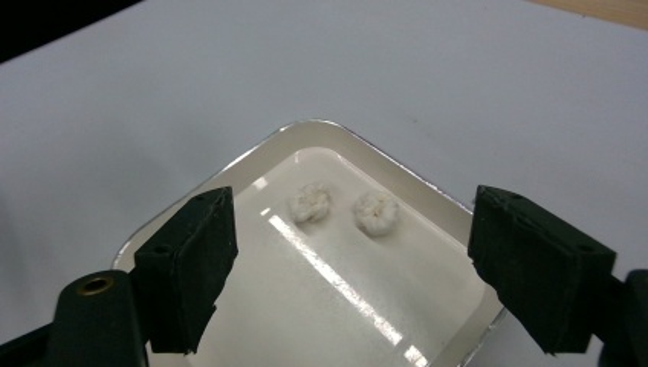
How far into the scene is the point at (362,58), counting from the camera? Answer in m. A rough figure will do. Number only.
0.27

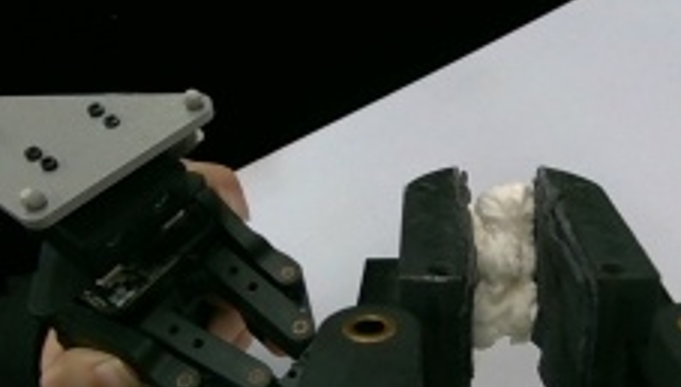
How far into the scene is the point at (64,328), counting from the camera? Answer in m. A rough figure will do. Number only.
0.25

